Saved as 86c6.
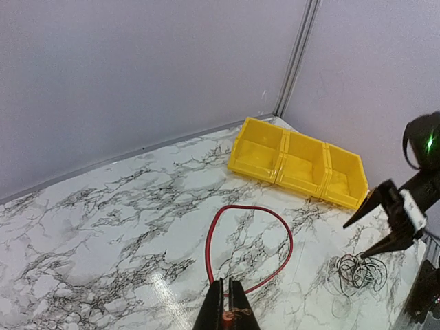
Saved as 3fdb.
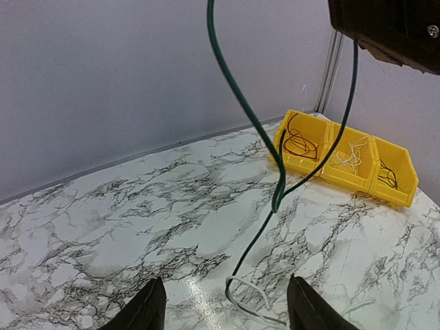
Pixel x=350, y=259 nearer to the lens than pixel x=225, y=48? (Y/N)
Y
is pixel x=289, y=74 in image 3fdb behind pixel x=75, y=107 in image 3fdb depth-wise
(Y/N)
Y
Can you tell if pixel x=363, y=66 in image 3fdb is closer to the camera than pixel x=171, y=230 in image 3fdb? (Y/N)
N
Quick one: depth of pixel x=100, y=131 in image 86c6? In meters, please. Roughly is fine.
About 0.50 m.
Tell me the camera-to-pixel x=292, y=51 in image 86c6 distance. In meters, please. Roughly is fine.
Roughly 0.72 m from the viewpoint.
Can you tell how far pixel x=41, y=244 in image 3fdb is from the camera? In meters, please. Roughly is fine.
The camera is 0.34 m from pixel x=41, y=244 in image 3fdb.
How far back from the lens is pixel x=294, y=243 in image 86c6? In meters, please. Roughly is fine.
Looks like 0.46 m.
